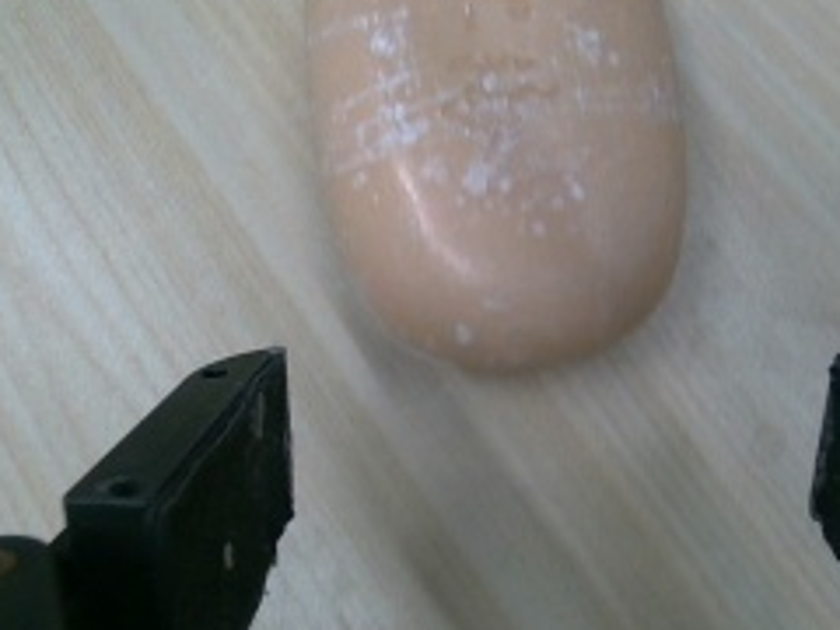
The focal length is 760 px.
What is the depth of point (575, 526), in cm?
13.1
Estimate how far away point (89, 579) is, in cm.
6.3
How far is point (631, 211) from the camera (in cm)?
11.0
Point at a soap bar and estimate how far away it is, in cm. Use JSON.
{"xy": [498, 103], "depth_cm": 10.9}
